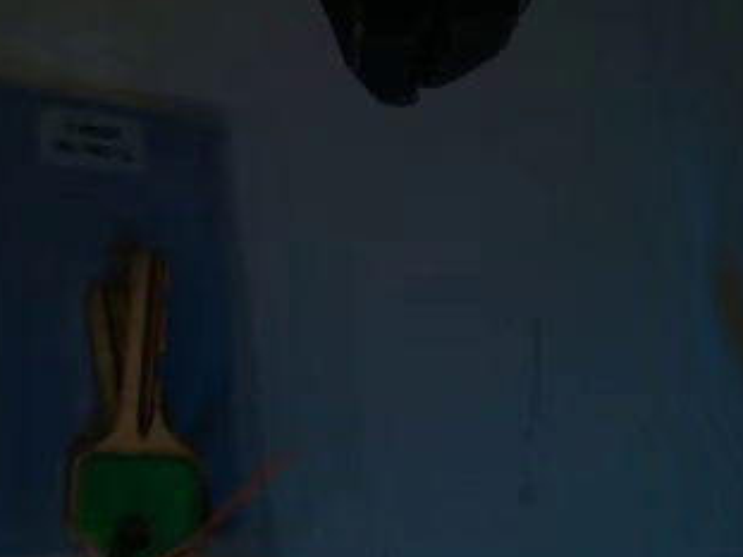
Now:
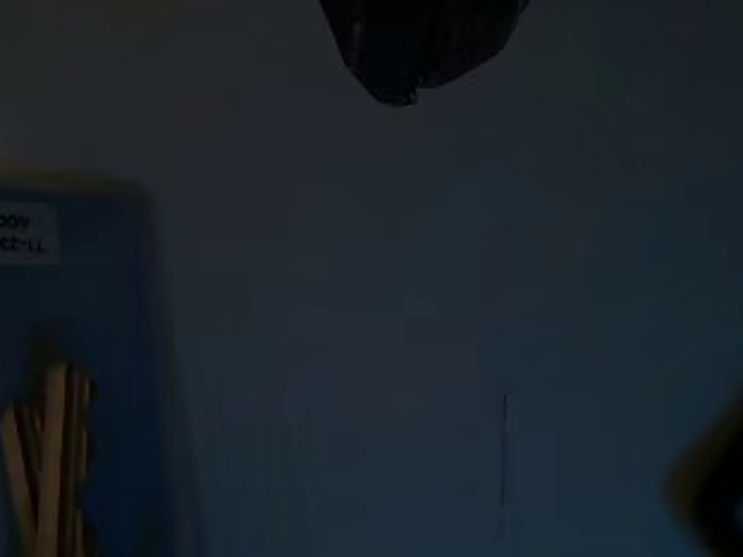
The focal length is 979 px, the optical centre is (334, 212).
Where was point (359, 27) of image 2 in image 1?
on the gripper
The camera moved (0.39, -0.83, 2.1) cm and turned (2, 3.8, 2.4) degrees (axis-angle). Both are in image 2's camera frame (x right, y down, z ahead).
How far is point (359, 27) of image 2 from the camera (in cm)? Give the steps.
Same point in image 1: it moves with the camera, so can't triangulate
Depth by eye: about 8.8 cm
